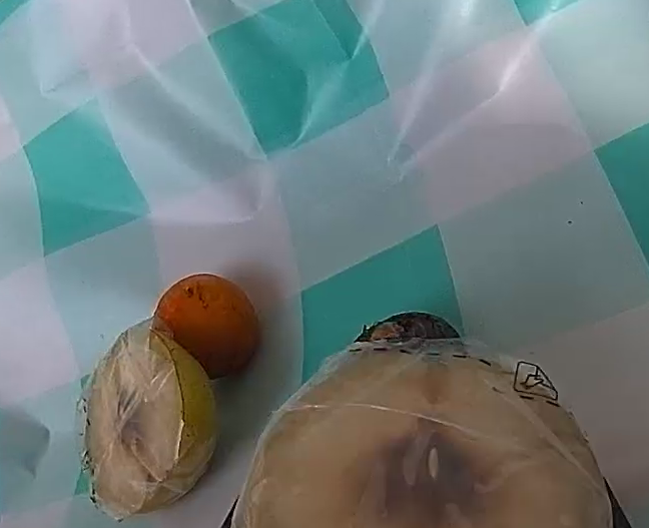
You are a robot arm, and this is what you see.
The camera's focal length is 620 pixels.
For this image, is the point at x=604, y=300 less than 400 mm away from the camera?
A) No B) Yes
B
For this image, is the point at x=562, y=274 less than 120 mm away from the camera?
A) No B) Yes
A
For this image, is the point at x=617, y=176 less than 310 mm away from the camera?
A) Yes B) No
A
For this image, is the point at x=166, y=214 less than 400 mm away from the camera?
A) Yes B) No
A
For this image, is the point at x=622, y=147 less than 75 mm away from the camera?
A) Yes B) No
B
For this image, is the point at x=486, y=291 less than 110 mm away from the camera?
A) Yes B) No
B
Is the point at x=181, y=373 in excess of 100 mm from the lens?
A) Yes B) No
A
